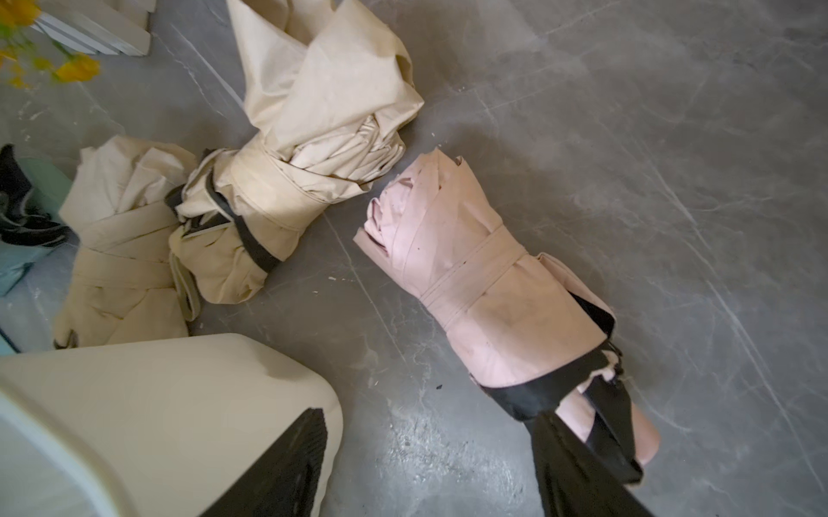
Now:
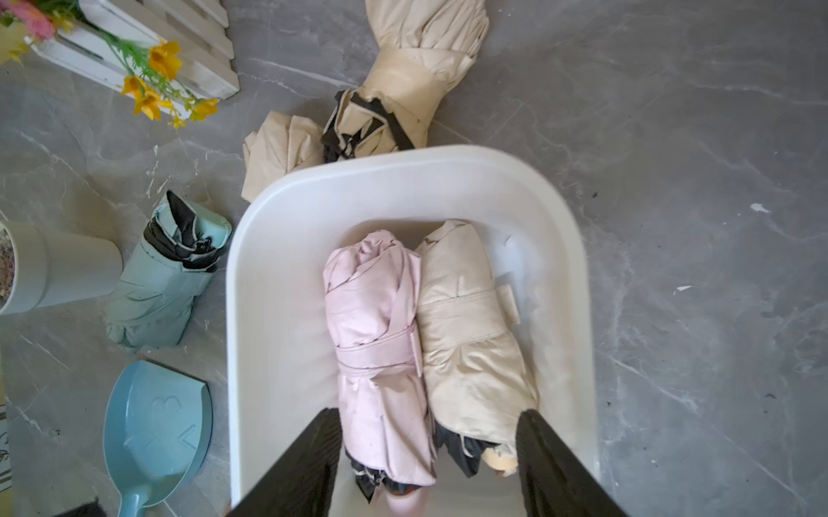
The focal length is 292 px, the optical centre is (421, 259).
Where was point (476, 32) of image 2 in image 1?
[372, 163]
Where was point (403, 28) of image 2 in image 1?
[266, 136]
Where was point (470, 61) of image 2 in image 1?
[357, 189]
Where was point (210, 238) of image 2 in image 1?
[50, 215]
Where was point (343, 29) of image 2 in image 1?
hidden
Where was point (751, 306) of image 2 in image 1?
out of view
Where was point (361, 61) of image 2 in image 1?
hidden
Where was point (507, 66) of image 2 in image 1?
hidden
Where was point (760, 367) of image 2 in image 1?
out of view
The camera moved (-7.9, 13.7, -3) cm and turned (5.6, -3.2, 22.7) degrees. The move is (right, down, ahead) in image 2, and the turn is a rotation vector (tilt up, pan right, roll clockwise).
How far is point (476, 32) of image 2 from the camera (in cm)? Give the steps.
In image 1: (372, 163)
Lens distortion: small, but non-square pixels can throw off triangulation
Estimated depth ~ 22.3 cm
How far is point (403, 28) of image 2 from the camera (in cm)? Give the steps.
In image 1: (266, 136)
Lens distortion: small, but non-square pixels can throw off triangulation
Estimated depth ~ 20.0 cm
